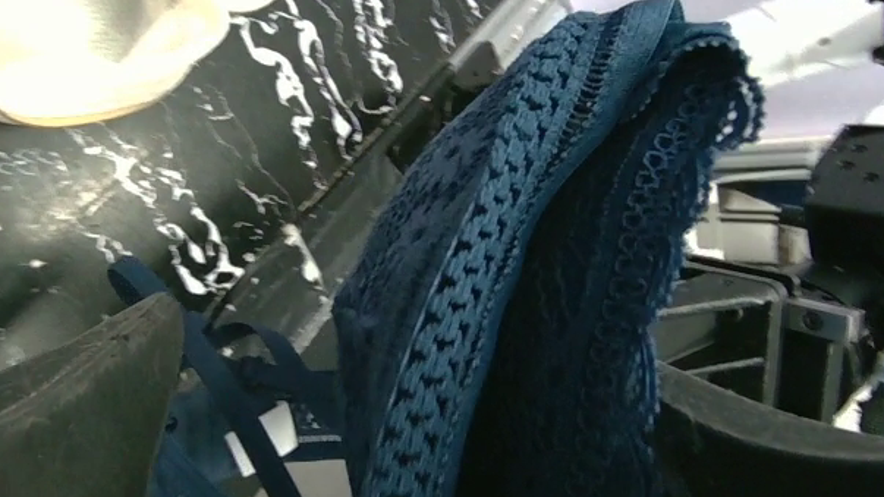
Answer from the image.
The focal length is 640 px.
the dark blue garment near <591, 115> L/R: Right
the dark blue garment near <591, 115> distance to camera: 7.7 centimetres
